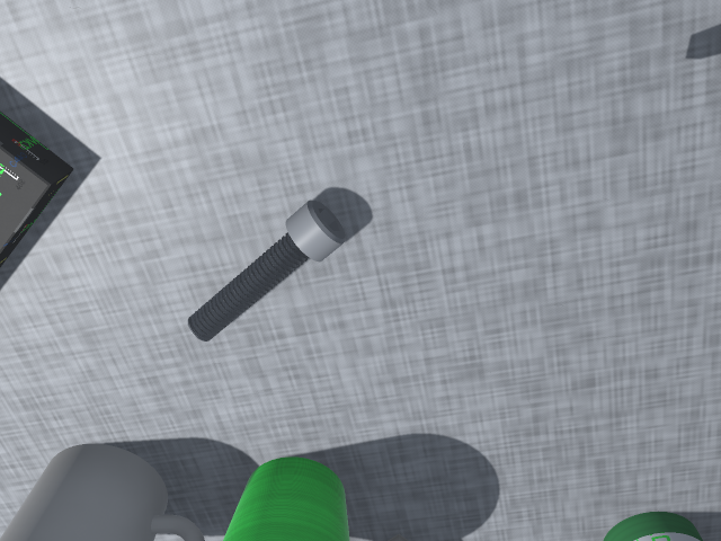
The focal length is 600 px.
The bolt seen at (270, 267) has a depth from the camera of 27.4 centimeters.
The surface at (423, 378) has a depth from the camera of 32.3 centimeters.
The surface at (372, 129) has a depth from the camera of 26.2 centimeters.
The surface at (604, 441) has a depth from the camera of 34.0 centimeters.
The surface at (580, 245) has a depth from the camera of 28.5 centimeters.
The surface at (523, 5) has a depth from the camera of 23.8 centimeters.
